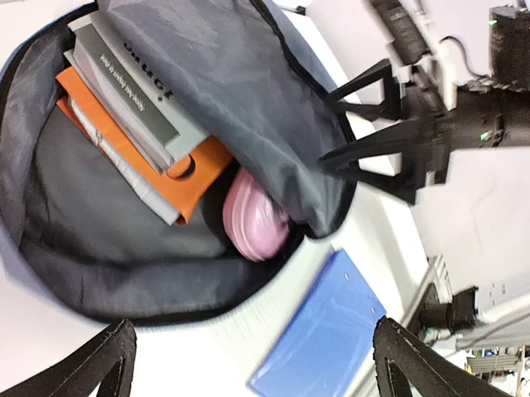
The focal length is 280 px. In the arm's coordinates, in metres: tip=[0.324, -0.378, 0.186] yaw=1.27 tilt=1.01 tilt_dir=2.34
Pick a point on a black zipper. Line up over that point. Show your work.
Black zipper: pixel (63, 21)
Where the gripper would land: (155, 315)
Error right in the image: about -0.136 m
Error up in the image: about 0.212 m
Image right, in the arm's axes = (cos(yaw), sin(yaw)) = (cos(1.27), sin(1.27)) = (0.296, 0.955)
Image up, in the arm's axes = (-sin(yaw), cos(yaw)) = (-0.955, 0.296)
Move = error right * image right + error up * image up = -0.136 * (0.296, 0.955) + 0.212 * (-0.955, 0.296) = (-0.243, -0.067) m
Target = tip + move = (0.324, -0.378) + (-0.243, -0.067) = (0.081, -0.445) m
Distance to move = sqrt((-0.243)^2 + (-0.067)^2) = 0.252 m
Lined up to begin with (within 0.02 m)? 0.252 >= 0.02, so no
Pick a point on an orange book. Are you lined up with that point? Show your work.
Orange book: pixel (183, 185)
Where the gripper would land: (155, 315)
Error right in the image: about 0.017 m
Error up in the image: about 0.113 m
Image right, in the arm's axes = (cos(yaw), sin(yaw)) = (cos(1.27), sin(1.27)) = (0.296, 0.955)
Image up, in the arm's axes = (-sin(yaw), cos(yaw)) = (-0.955, 0.296)
Move = error right * image right + error up * image up = 0.017 * (0.296, 0.955) + 0.113 * (-0.955, 0.296) = (-0.103, 0.050) m
Target = tip + move = (0.324, -0.378) + (-0.103, 0.050) = (0.221, -0.328) m
Distance to move = sqrt((-0.103)^2 + 0.050^2) = 0.114 m
Lined up (within 0.02 m)? 0.114 >= 0.02, so no
